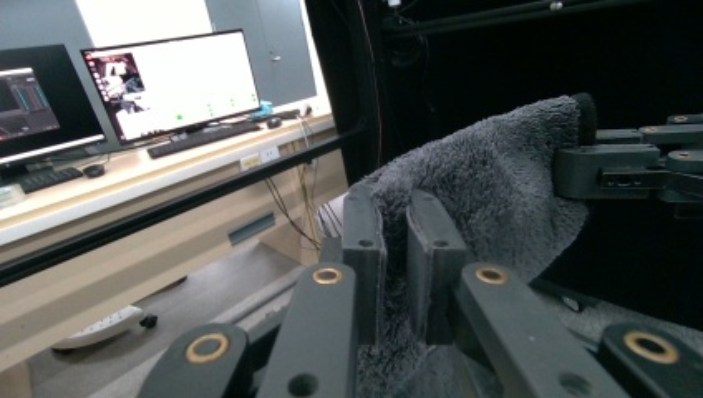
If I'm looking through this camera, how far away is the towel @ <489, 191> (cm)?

14.8

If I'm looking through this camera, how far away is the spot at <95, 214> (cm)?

107.6

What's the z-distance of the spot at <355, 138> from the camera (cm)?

134.0

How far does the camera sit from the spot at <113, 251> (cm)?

117.9

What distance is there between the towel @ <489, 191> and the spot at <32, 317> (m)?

1.412

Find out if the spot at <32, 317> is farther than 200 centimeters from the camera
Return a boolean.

false

